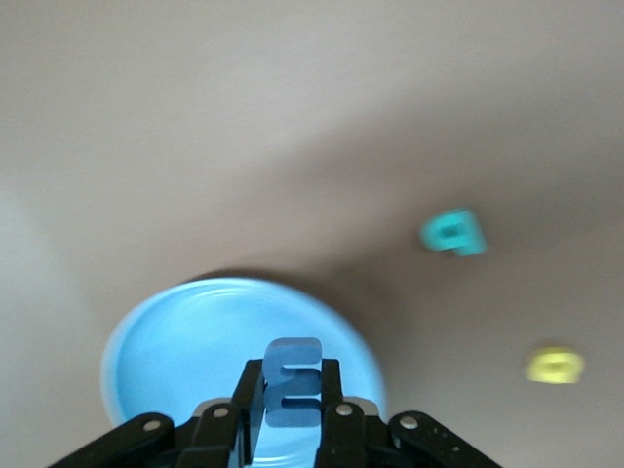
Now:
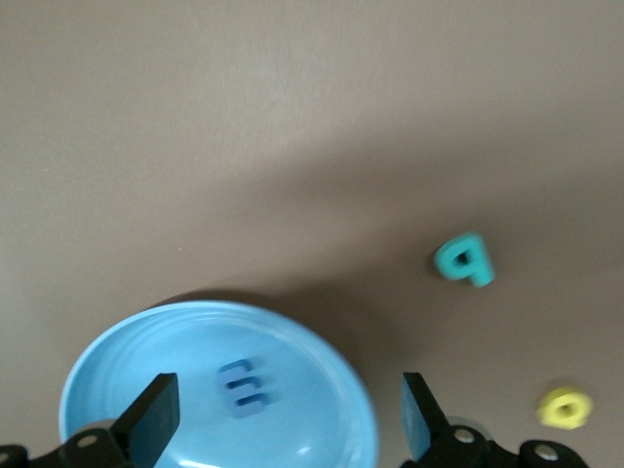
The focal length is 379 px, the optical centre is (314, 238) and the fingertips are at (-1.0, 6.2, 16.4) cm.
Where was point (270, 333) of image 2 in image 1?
[284, 306]
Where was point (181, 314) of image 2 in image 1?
[205, 290]
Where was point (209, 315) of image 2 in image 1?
[230, 290]
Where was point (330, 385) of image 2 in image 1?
[342, 351]
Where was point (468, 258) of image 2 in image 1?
[455, 231]
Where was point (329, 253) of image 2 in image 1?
[333, 231]
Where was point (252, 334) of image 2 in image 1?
[269, 307]
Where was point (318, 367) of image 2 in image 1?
[330, 334]
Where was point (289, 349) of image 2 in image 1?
[302, 319]
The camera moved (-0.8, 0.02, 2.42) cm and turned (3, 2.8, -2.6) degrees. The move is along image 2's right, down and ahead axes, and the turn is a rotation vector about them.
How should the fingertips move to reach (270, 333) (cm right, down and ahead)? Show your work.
In image 1: (284, 306)
Lens distortion: small
With the camera's turn undone = (284, 306) rotated by (-3, -2.8, 2.6) degrees = (261, 325)
Parallax in x = 261 - 270 = -9 px, too small to triangulate
Depth ≈ 23.0 cm
Right of the camera = (x - centre x) * depth / focal length = (270 - 314) * 23.0 / 379 = -2.7 cm
Down from the camera = (y - centre y) * depth / focal length = (333 - 238) * 23.0 / 379 = 5.8 cm
From the fingertips = (right, down, depth) - fingertips = (-2.7, 5.8, 23.0) - (-1.0, 6.2, 16.4) = (-1.7, -0.4, 6.6) cm
Would the fingertips close on that exact spot? no
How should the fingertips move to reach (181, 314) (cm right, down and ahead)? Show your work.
In image 1: (205, 290)
Lens distortion: small
With the camera's turn undone = (205, 290) rotated by (-3, -2.8, 2.6) degrees = (181, 306)
Parallax in y = 306 - 314 = -8 px, too small to triangulate
Depth ≈ 22.3 cm
Right of the camera = (x - centre x) * depth / focal length = (181 - 314) * 22.3 / 379 = -7.8 cm
Down from the camera = (y - centre y) * depth / focal length = (314 - 238) * 22.3 / 379 = 4.5 cm
From the fingertips = (right, down, depth) - fingertips = (-7.8, 4.5, 22.3) - (-1.0, 6.2, 16.4) = (-6.8, -1.7, 5.9) cm
Would the fingertips close on that exact spot? no
